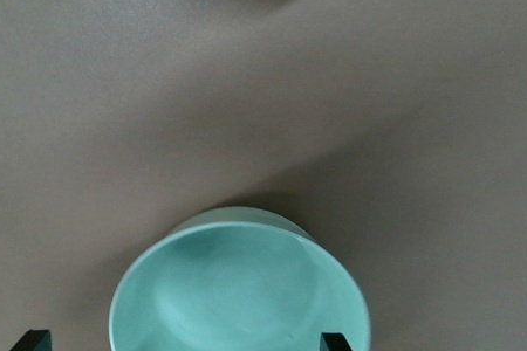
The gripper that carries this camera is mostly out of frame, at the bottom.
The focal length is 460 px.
The sage-green bowl at (239, 323) sits 10 centimetres from the gripper's fingertips.
